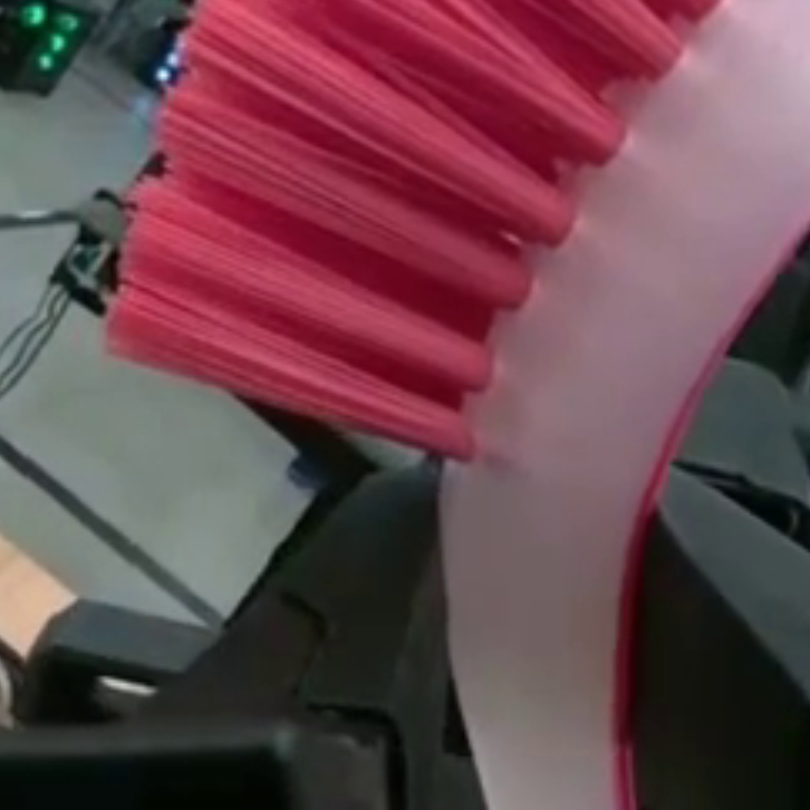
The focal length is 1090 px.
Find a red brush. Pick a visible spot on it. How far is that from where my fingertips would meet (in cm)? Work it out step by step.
Where the fingertips would meet: at (511, 488), depth ≈ 11.0 cm
Red brush: at (523, 115), depth ≈ 7.3 cm
Ahead = object depth − fingertip depth = 7.3 − 11.0 = -3.7 cm
Right of the fingertips ≈ -0.2 cm
Down from the fingertips ≈ -3.1 cm
Distance = √(ahead² + right² + down²) = √((-3.7)² + (-0.2)² + (-3.1)²) = 4.8 cm
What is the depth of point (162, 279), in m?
0.074
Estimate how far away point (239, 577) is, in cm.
257.9
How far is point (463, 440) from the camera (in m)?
0.081
